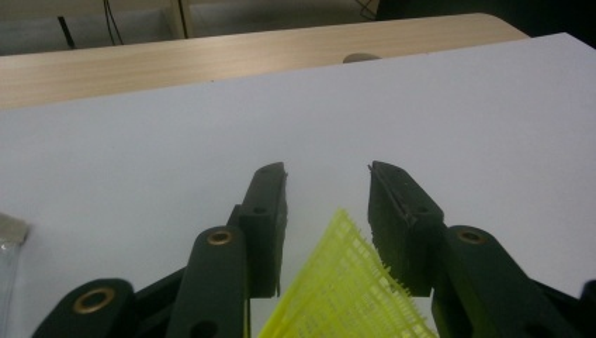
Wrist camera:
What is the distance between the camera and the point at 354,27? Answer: It's roughly 0.352 meters from the lens.
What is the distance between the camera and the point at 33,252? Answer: It's roughly 0.137 meters from the lens.
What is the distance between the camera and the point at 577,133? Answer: It's roughly 0.233 meters from the lens.
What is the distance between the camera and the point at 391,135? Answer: It's roughly 0.209 meters from the lens.
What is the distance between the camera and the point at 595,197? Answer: It's roughly 0.192 meters from the lens.
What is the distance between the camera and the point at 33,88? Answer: It's roughly 0.234 meters from the lens.
